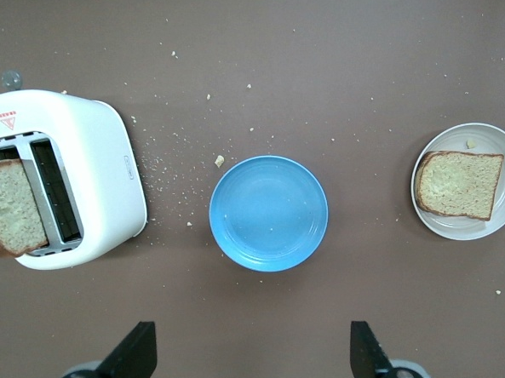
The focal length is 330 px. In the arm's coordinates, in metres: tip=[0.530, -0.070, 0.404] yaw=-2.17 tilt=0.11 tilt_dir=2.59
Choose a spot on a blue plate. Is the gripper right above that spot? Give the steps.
Blue plate: at (267, 203)
Going straight down, the gripper lands at: (268, 193)
Gap right in the picture ≈ 0.000 m
Gap up in the picture ≈ -0.018 m
Picture right, in the arm's axes = (cos(yaw), sin(yaw)) = (cos(-2.17), sin(-2.17)) = (-0.564, -0.826)
Picture up, in the arm's axes = (-sin(yaw), cos(yaw)) = (0.826, -0.564)
Move = gap right × picture right + gap up × picture up = 0.000 × (-0.564, -0.826) + (-0.018) × (0.826, -0.564) = (-0.015, 0.010) m
Target = tip + move = (0.530, -0.070) + (-0.015, 0.010) = (0.515, -0.060) m
Length of the move = √((-0.015)² + 0.010²) = 0.018 m
Lined up (within 0.02 m)? 0.018 < 0.02, so yes
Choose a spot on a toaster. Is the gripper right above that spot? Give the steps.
Toaster: at (69, 140)
Going straight down, the gripper lands at: (268, 193)
Gap right in the picture ≈ -0.233 m
Gap up in the picture ≈ 0.095 m
Picture right, in the arm's axes = (cos(yaw), sin(yaw)) = (cos(-2.17), sin(-2.17)) = (-0.564, -0.826)
Picture up, in the arm's axes = (-sin(yaw), cos(yaw)) = (0.826, -0.564)
Move = gap right × picture right + gap up × picture up = -0.233 × (-0.564, -0.826) + 0.095 × (0.826, -0.564) = (0.210, 0.139) m
Target = tip + move = (0.530, -0.070) + (0.210, 0.139) = (0.740, 0.069) m
Length of the move = √(0.210² + 0.139²) = 0.252 m
Lined up (within 0.02 m)? 0.252 ≥ 0.02, so no
